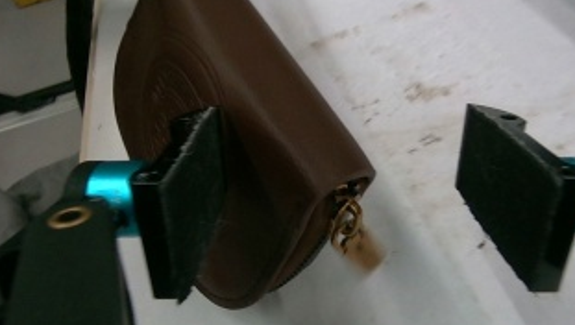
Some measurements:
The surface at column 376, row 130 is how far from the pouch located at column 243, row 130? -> Around 0.097 m
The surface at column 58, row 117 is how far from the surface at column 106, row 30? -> Around 1.290 m
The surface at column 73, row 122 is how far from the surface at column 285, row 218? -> Around 1.481 m
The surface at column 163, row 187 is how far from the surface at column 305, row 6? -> Around 0.223 m
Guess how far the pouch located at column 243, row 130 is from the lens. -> Around 0.103 m
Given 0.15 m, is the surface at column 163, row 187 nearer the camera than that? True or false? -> True
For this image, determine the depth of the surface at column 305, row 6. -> Around 0.266 m
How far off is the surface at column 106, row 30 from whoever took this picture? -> Around 0.311 m
